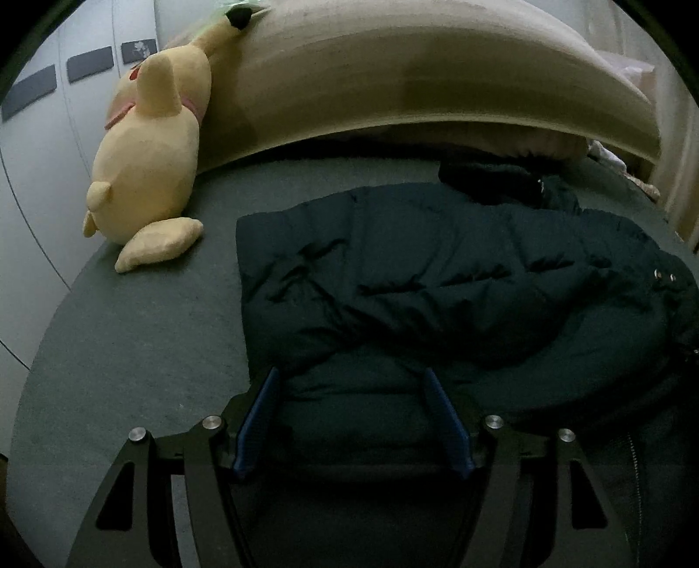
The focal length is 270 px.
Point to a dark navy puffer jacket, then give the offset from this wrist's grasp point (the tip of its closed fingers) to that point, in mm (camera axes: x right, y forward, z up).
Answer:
[437, 271], offset (45, 0, 48)

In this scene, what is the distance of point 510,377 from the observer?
11.2 centimetres

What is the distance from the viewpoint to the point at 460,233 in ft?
0.478

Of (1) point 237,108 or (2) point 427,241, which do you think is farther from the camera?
(1) point 237,108

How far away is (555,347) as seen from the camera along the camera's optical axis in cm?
11.5

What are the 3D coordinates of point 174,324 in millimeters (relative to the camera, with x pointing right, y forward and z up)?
(-129, 168, -20)

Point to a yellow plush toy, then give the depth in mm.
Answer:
(148, 161), 179 mm

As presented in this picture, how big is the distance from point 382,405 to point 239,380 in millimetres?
82

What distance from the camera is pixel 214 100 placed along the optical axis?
29.0 centimetres

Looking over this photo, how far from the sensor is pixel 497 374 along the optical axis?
0.117 meters

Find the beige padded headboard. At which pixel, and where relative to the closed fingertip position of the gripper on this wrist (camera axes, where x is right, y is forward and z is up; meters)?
(393, 78), offset (0.061, 0.147, 0.339)

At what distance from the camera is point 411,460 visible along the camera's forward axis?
9.6 centimetres

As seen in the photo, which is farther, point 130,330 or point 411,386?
point 130,330

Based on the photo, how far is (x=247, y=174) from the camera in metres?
0.346

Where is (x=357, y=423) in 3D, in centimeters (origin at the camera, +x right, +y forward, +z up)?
(0.3, 10.3, -5.2)

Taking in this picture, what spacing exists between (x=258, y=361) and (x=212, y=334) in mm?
60

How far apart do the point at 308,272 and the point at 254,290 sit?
0.031 metres

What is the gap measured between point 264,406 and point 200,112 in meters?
0.361

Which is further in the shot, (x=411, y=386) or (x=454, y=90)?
(x=454, y=90)

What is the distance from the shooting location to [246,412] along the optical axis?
80 millimetres
